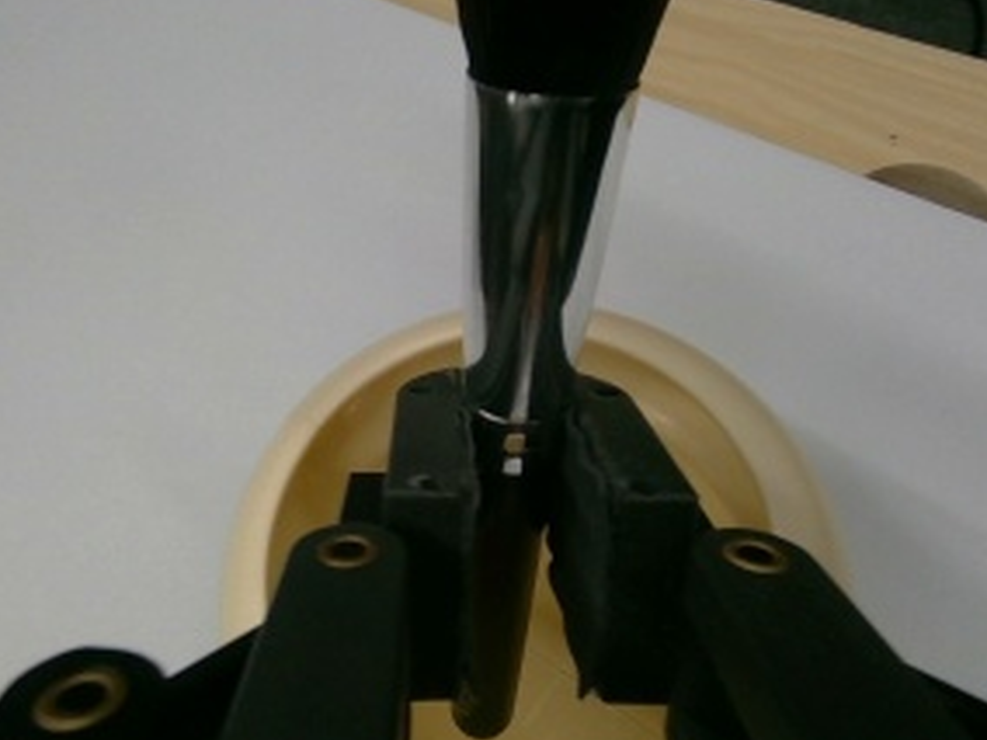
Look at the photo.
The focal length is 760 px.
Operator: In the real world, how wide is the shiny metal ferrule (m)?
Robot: About 0.014m.
